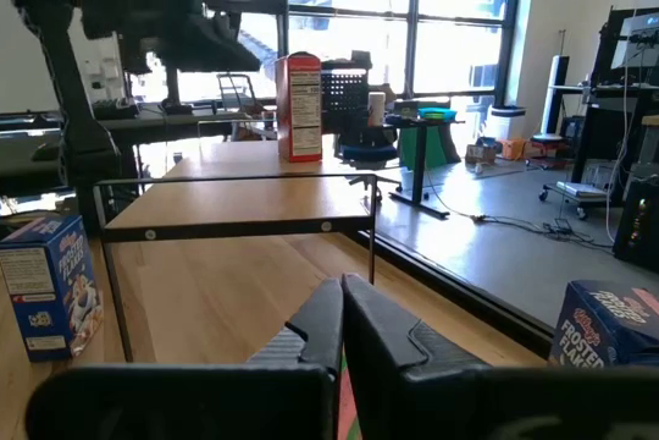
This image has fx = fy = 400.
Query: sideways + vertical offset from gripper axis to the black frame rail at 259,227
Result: 45 millimetres left, 51 millimetres down
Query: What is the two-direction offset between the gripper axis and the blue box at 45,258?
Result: 232 millimetres left, 91 millimetres down
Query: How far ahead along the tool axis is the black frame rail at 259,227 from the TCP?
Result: ~174 millimetres
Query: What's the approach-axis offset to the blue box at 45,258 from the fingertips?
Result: ~205 millimetres
